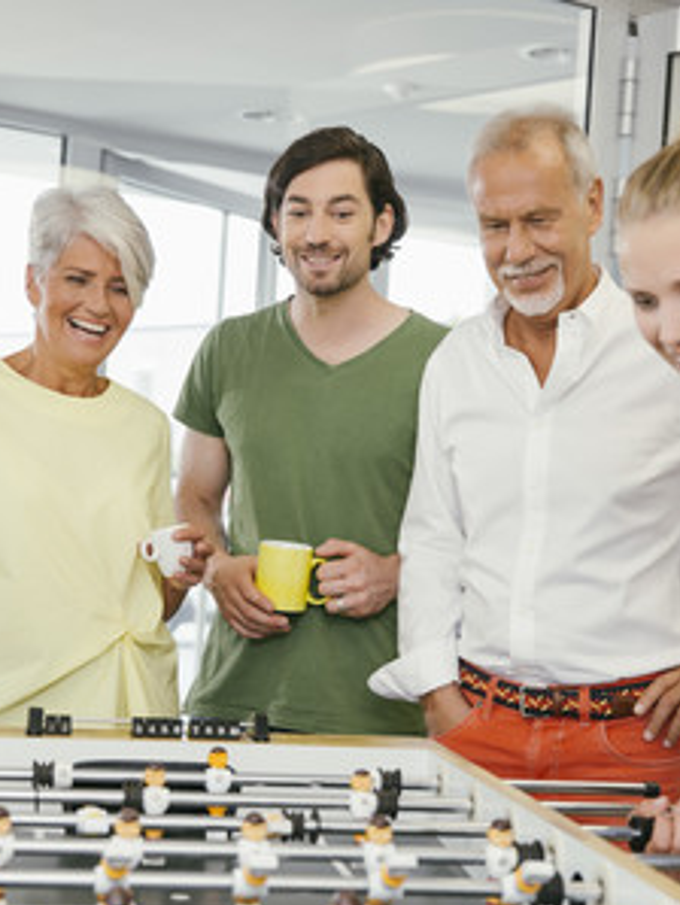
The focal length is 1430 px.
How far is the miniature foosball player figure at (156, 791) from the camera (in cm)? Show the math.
Edges: (156, 766), (156, 816)
Real size ≈ 5.6 cm
Size in pixels = 816 - 766 = 50 px
Distance = focal length · real size / size in pixels = 1430 · 5.6 / 50 = 160.2 cm
